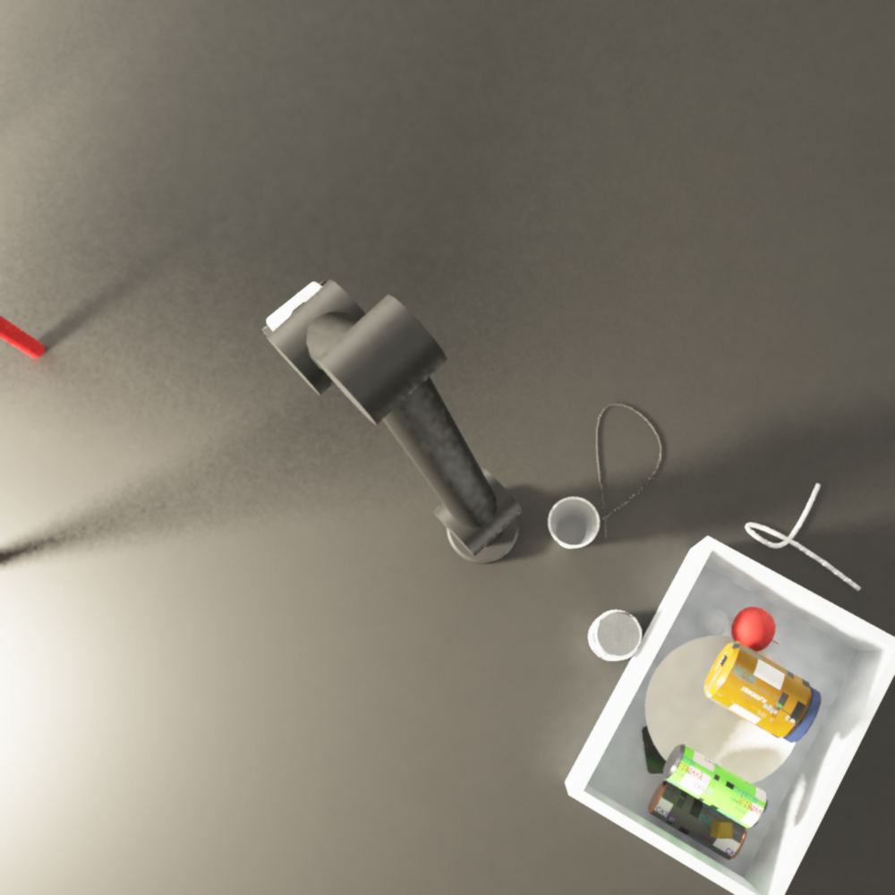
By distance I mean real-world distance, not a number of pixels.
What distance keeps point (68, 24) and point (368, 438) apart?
3.093ft

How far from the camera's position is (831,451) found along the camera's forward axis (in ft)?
5.605

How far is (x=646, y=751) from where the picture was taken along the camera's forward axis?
5.344 ft

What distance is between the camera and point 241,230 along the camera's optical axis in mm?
1856

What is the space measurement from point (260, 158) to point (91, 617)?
81.3 centimetres

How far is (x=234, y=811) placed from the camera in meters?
1.666

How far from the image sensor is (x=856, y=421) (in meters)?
1.715

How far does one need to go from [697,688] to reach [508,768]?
1.009 feet

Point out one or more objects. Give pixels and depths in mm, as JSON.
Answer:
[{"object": "can", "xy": [715, 786], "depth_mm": 1456}]

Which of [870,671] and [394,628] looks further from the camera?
[394,628]

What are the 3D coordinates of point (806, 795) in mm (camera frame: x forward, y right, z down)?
(1512, 495, 479)

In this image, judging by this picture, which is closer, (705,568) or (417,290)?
(705,568)

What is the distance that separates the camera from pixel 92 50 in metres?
1.946

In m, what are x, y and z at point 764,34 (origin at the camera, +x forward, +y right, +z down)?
(1.857, 0.537, -0.699)

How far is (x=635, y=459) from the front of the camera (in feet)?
5.671

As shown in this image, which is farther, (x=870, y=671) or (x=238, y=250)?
(x=238, y=250)

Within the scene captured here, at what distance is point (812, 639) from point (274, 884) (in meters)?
0.886

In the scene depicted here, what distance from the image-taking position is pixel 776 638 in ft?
5.431
